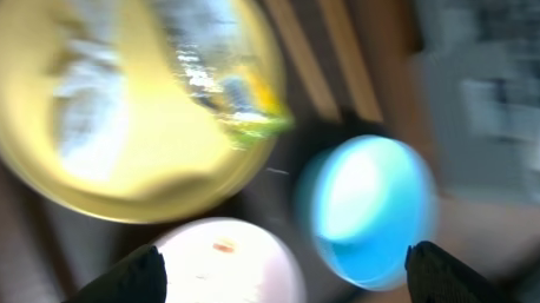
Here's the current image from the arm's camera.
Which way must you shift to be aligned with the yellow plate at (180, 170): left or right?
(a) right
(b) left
(b) left
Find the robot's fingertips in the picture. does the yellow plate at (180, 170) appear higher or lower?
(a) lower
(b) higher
(b) higher
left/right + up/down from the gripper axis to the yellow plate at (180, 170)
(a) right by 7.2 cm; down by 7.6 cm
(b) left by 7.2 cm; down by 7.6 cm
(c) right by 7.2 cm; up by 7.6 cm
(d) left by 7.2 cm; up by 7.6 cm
(b) left by 7.2 cm; down by 7.6 cm
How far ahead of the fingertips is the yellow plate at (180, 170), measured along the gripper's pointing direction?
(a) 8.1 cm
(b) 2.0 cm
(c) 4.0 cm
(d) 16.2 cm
(d) 16.2 cm
